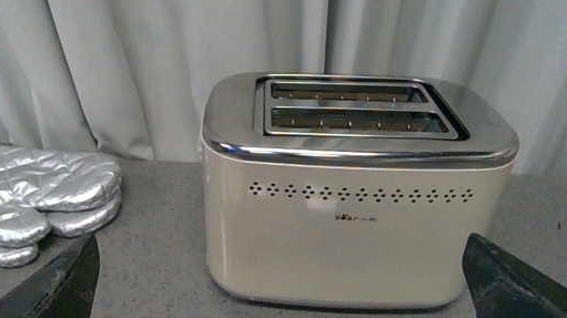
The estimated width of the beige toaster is 9.2 in.
